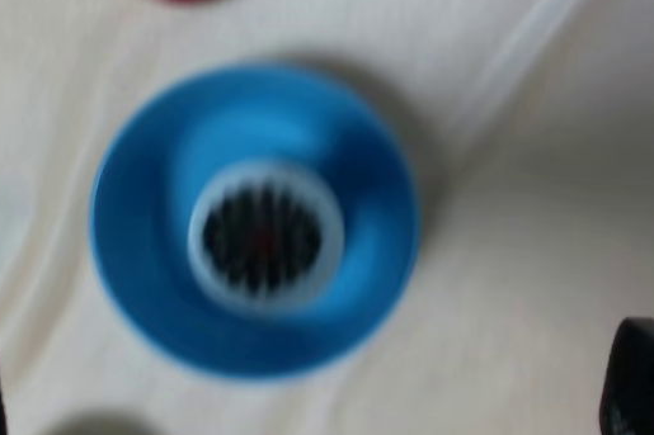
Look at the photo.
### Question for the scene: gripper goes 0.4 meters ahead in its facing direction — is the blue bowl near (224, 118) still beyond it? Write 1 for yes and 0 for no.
0

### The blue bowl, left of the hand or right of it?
Left.

